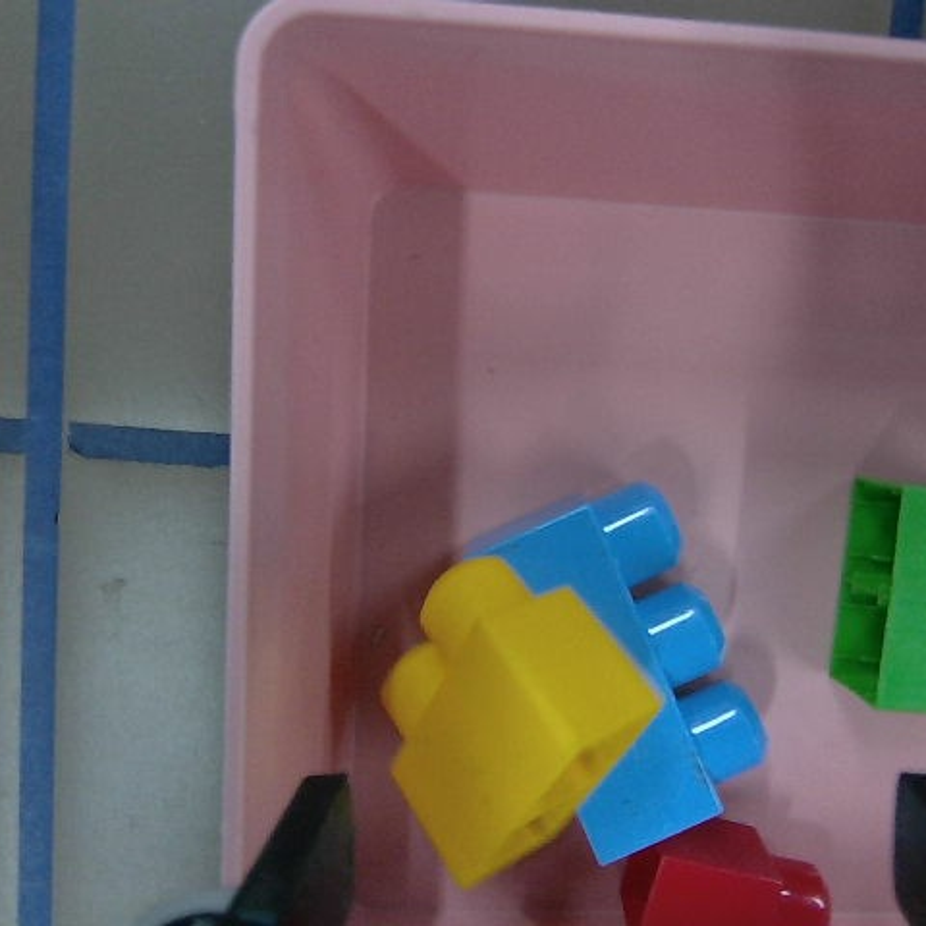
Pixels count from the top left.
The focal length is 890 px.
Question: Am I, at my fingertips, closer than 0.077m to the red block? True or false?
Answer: False

